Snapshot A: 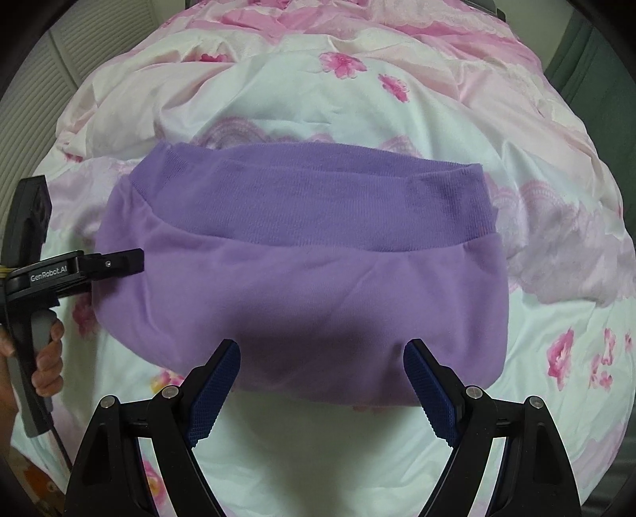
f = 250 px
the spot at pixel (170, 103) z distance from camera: 17 centimeters
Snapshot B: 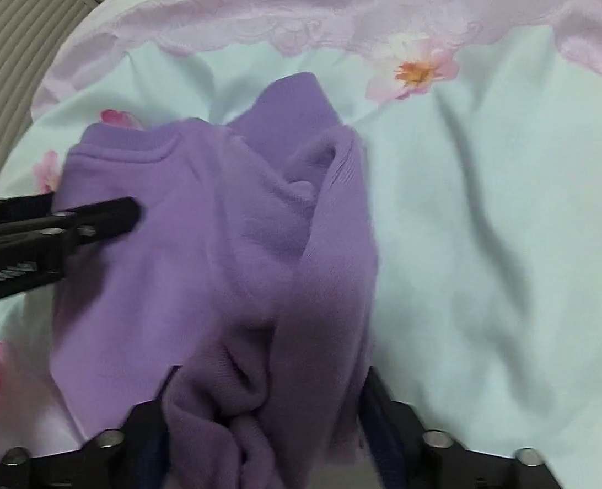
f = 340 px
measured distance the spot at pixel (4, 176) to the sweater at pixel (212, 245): 28 centimeters
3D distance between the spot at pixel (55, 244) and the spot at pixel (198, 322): 6 centimeters
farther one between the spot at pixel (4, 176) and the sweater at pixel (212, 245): the spot at pixel (4, 176)
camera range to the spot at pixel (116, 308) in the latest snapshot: 13 centimeters
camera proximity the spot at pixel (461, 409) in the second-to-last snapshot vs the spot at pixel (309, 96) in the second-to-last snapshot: the spot at pixel (461, 409) in the second-to-last snapshot
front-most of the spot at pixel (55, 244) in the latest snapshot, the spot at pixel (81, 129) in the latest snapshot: the spot at pixel (55, 244) in the latest snapshot
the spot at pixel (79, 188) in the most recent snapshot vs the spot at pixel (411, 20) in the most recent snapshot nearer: the spot at pixel (79, 188) in the most recent snapshot
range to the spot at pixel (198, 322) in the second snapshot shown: 12 centimeters
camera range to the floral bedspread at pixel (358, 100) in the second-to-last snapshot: 16 centimeters
